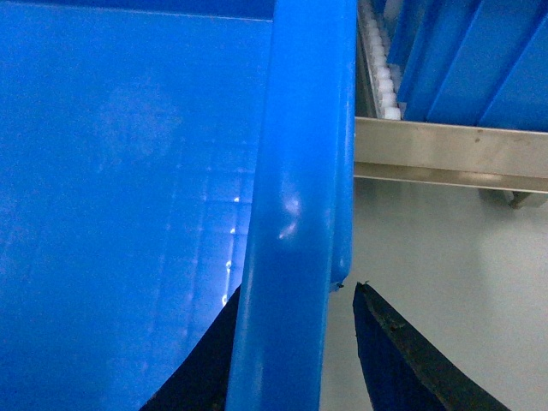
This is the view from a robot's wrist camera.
* **the rail located at (454, 150) observed depth:** 445mm
* **closer one (the surface at (361, 77), the surface at (303, 384)):** the surface at (303, 384)
* **the surface at (36, 197) z-depth:** 232mm
* **the surface at (521, 28) distance from viewpoint:** 323mm
* **est. distance the surface at (248, 294) to the surface at (36, 197):** 233mm
* **the surface at (248, 294) distance from lens:** 65mm
* **more distant of the surface at (437, 114) / the surface at (393, 372):** the surface at (437, 114)
